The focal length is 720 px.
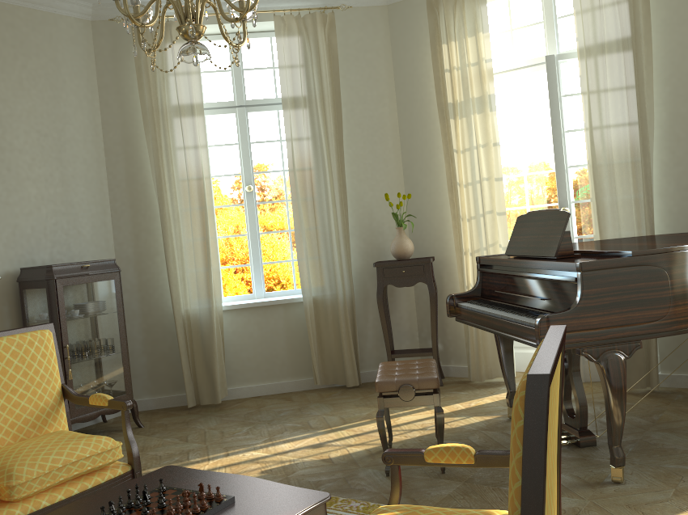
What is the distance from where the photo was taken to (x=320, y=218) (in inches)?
254

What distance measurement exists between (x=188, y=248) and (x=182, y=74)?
1.52m

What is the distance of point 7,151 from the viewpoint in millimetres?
5559

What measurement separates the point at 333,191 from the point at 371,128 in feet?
2.42

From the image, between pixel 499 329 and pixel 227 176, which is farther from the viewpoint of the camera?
pixel 227 176

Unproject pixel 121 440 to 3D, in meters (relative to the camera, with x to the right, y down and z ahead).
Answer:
(-1.70, 1.40, 5.45)

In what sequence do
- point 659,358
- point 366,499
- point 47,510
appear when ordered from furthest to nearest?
point 659,358
point 366,499
point 47,510

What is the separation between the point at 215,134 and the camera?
6.76 meters

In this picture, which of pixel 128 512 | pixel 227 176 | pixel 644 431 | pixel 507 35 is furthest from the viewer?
pixel 227 176

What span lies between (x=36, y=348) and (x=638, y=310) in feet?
10.1

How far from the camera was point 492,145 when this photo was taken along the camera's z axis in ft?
20.0

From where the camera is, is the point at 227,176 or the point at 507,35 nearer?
the point at 507,35

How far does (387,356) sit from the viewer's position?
638 cm

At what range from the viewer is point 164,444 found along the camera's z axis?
17.2 feet

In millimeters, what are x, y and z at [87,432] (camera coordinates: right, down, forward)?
(-2088, 1420, 5794)

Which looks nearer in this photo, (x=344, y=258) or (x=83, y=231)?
(x=83, y=231)

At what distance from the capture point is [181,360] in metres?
6.20

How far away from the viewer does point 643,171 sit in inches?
210

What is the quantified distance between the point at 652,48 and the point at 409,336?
3179mm

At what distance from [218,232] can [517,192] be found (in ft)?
9.15

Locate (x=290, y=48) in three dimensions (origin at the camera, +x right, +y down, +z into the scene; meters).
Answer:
(-0.48, -1.87, 6.38)

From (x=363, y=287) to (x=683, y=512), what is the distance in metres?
3.75

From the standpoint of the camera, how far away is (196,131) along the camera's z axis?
20.3ft
